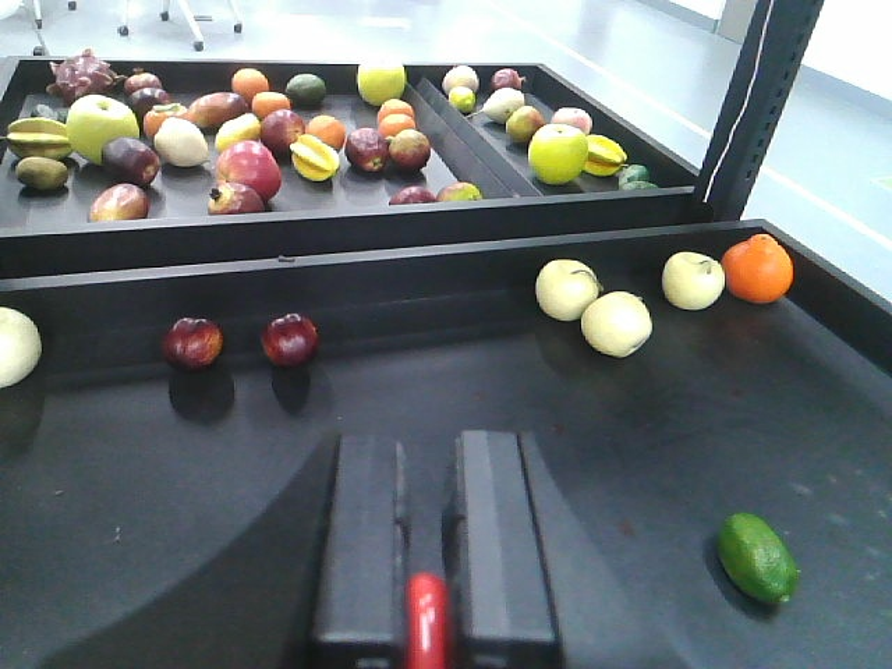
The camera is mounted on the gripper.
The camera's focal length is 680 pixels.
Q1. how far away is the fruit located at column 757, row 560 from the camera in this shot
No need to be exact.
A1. 59 centimeters.

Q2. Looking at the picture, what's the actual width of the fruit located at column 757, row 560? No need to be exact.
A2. 5 centimeters.

